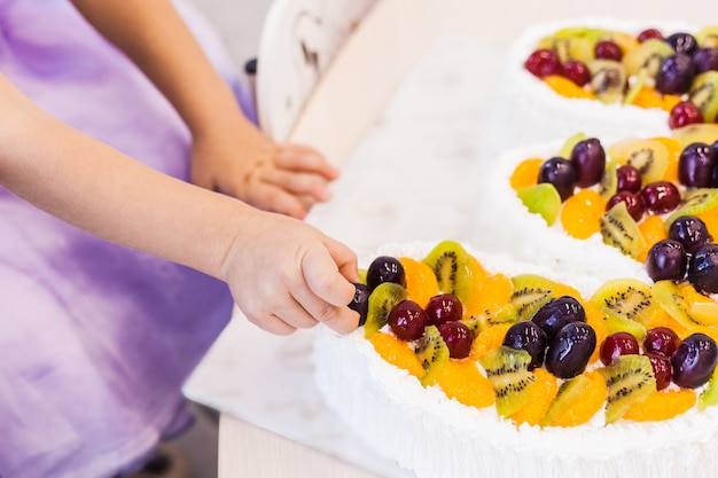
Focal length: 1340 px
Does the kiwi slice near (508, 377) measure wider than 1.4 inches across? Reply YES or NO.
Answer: NO
